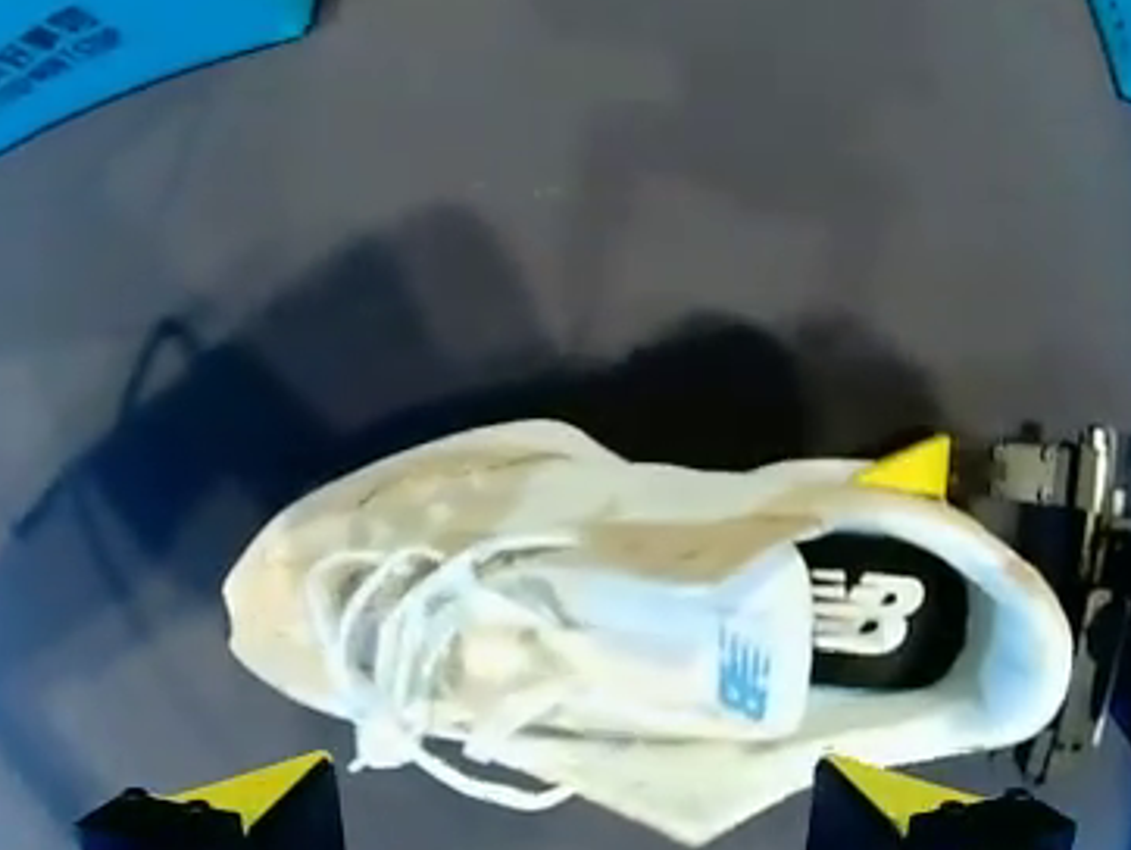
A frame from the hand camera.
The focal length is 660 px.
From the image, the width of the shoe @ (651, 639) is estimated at 10 centimeters.
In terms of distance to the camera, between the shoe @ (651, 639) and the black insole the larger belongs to the black insole.
